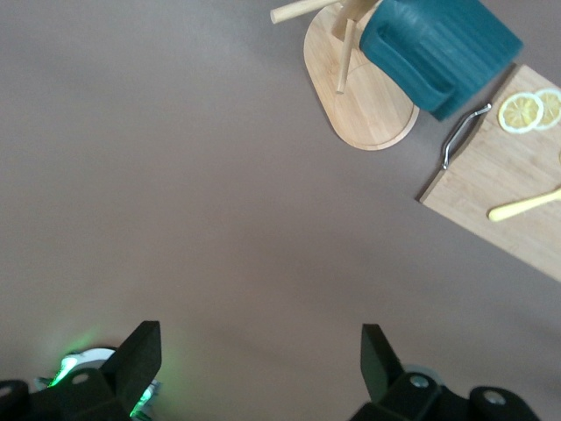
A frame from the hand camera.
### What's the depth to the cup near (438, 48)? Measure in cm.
24.4 cm.

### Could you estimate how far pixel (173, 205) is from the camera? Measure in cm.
58.1 cm.

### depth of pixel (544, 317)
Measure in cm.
63.8 cm.

